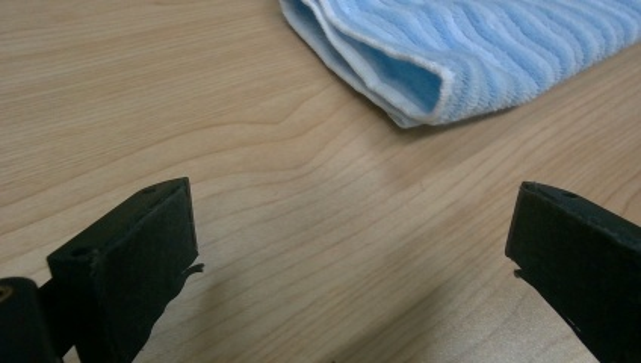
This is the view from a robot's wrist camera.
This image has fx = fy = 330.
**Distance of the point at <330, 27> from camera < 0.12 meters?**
No

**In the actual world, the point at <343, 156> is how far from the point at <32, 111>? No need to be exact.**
0.13 meters

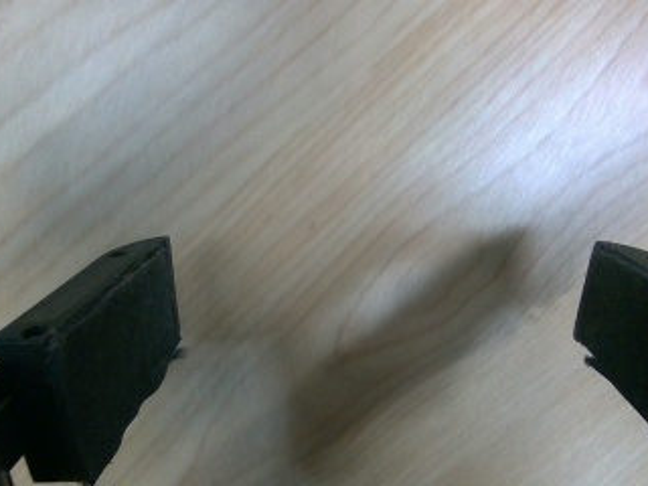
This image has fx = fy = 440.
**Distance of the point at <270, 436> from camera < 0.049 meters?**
No

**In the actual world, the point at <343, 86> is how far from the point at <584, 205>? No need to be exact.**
0.06 meters

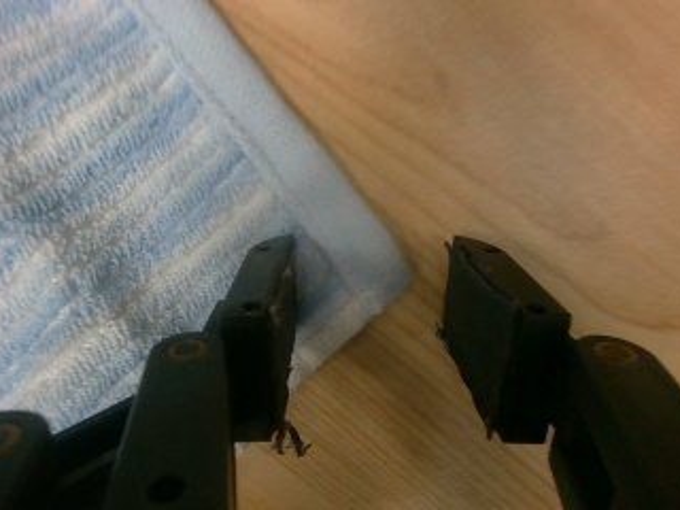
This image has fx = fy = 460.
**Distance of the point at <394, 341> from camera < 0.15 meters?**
Yes

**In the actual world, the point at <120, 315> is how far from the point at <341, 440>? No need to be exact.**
0.06 meters

